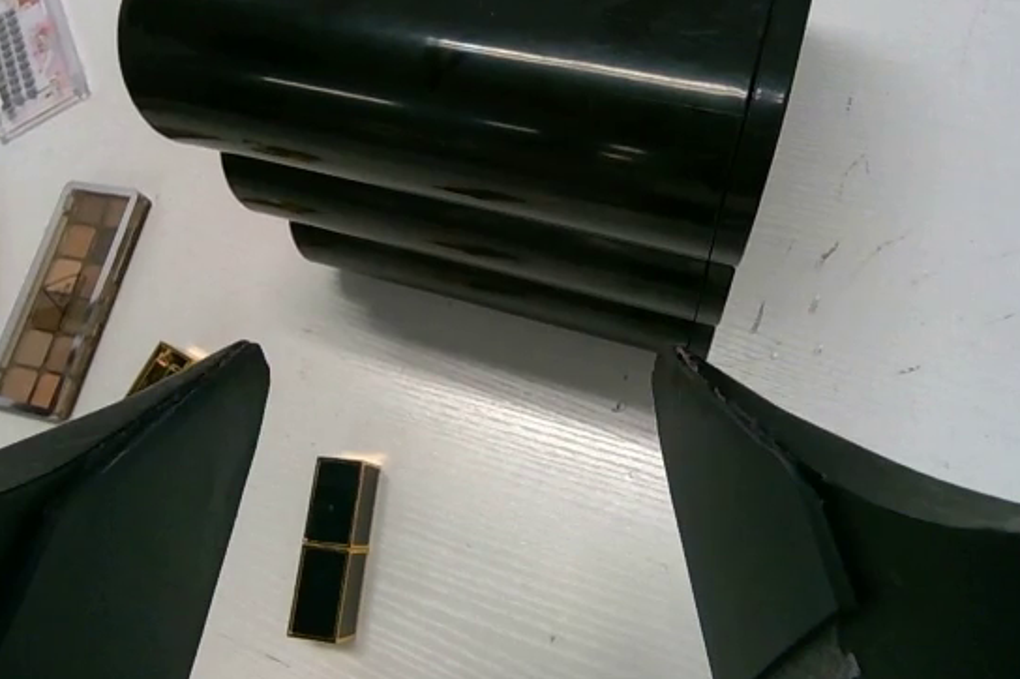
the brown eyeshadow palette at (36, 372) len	0.130m
